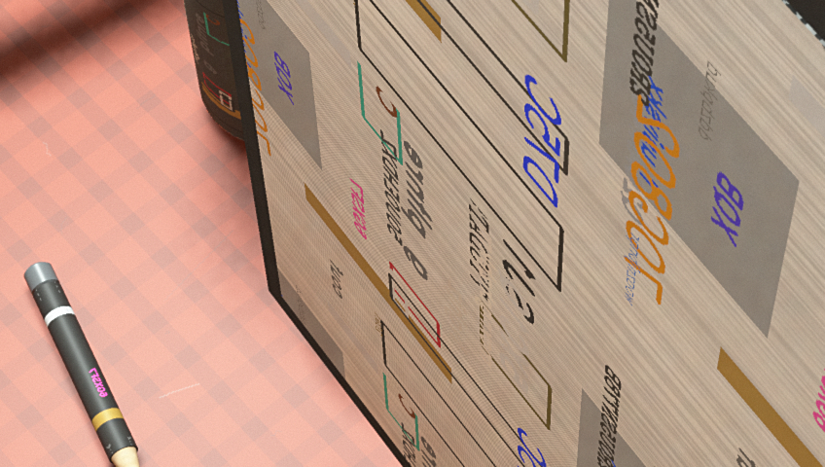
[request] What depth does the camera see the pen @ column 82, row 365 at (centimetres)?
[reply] 79.8
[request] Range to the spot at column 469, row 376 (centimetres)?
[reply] 59.0
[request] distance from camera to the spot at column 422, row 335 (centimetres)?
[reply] 60.6
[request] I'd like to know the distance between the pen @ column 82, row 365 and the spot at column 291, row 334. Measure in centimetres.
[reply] 6.6
